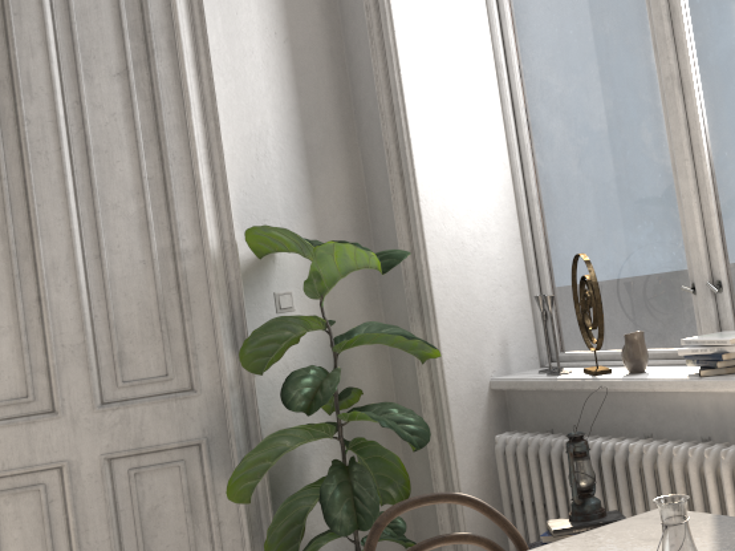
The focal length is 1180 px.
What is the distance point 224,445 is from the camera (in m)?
4.34

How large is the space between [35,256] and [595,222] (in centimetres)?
204

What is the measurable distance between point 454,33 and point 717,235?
135cm

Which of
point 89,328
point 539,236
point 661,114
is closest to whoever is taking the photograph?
point 661,114

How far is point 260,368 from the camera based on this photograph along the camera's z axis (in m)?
4.27

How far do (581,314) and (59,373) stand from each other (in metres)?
1.88

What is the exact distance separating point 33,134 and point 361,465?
65.7 inches

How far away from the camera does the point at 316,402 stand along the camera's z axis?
3877 mm

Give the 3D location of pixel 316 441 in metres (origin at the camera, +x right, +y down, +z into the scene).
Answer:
(-0.19, 0.63, 4.51)

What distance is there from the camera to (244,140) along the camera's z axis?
4.45 m

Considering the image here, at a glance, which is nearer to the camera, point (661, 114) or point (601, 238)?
point (661, 114)

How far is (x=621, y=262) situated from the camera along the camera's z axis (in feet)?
13.9

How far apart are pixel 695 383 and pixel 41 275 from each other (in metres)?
2.29

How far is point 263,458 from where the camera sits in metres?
4.13

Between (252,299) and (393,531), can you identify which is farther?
(252,299)

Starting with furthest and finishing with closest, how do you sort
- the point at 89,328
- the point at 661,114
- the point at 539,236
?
the point at 539,236 → the point at 89,328 → the point at 661,114

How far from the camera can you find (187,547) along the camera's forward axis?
4336 mm

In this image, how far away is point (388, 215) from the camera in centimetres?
459

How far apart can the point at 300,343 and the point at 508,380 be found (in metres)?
0.80

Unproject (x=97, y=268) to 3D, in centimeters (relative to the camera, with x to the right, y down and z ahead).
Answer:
(-98, -3, 431)

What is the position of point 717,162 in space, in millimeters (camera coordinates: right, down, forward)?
(1146, -369, 3808)

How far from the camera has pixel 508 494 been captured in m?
4.32
